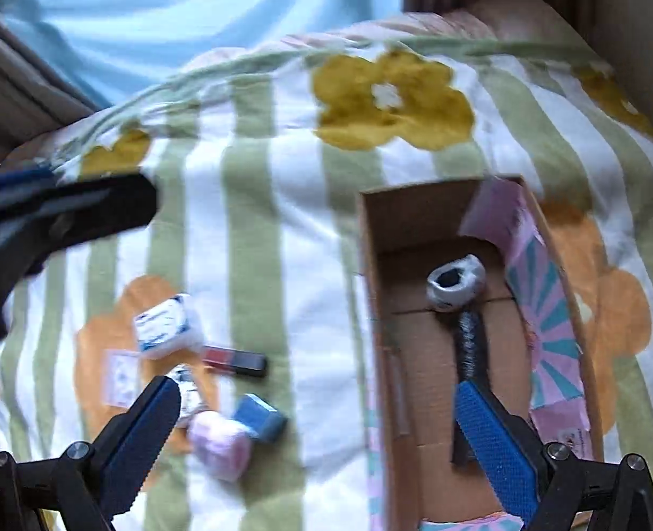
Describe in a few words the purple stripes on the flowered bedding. The stripes are green, not purple.
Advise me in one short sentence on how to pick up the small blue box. Grip it gently by two opposite sides so it doesn't get crushed.
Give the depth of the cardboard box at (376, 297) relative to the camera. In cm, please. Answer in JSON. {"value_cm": 25.1}
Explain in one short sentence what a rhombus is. A rhombus is a four-sided flat shape whose sides are all the same length.
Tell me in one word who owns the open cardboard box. Unknown
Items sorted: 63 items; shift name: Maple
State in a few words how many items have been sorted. 63 items
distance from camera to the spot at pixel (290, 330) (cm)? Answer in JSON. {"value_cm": 35.8}
